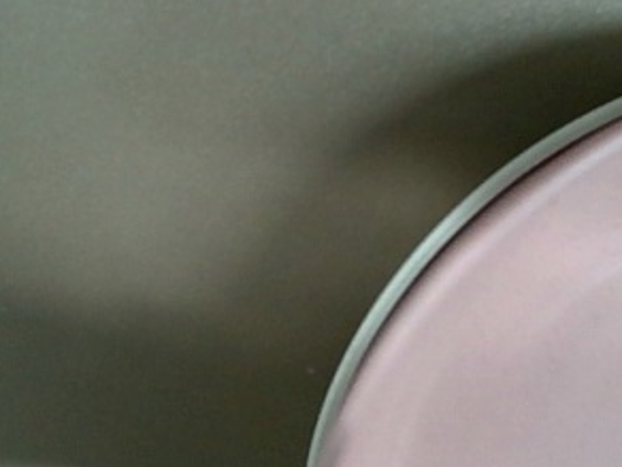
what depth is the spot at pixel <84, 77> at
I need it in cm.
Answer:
16.2 centimeters
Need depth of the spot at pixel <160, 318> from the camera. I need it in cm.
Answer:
17.9 centimeters
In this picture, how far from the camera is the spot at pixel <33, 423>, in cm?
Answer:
18.5 centimeters
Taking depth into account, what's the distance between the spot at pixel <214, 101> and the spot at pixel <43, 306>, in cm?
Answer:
5.7 centimeters
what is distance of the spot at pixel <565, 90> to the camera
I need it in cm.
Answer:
16.8 centimeters
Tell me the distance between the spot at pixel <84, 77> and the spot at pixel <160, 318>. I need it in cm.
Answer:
5.2 centimeters
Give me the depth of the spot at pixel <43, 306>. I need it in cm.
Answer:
17.6 centimeters
